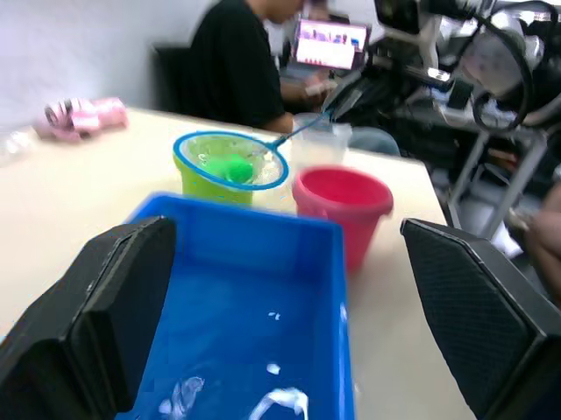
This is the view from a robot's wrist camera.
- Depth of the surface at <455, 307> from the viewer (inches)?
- 3 in
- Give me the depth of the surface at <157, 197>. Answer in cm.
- 33 cm
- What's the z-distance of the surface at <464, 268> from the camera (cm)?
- 7 cm
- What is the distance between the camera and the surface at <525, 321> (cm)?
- 6 cm
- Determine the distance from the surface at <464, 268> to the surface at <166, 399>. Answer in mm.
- 230 mm
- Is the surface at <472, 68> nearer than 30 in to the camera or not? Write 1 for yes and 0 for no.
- 1
